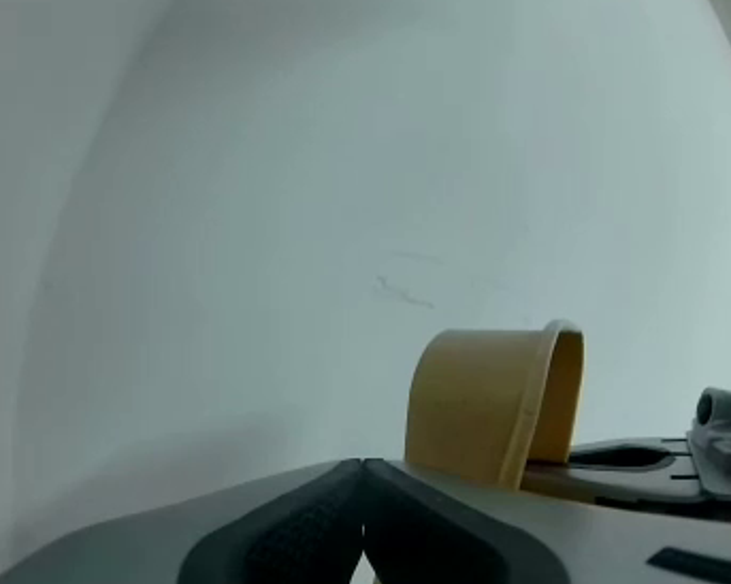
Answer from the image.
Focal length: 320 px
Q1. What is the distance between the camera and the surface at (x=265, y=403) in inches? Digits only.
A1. 9.7

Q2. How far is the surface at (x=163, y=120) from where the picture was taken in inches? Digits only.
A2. 7.9

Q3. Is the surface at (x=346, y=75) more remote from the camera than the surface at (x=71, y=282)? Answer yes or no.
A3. Yes.

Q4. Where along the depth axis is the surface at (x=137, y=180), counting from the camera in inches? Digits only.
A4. 7.8

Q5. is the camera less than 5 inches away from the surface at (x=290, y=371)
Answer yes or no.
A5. No.

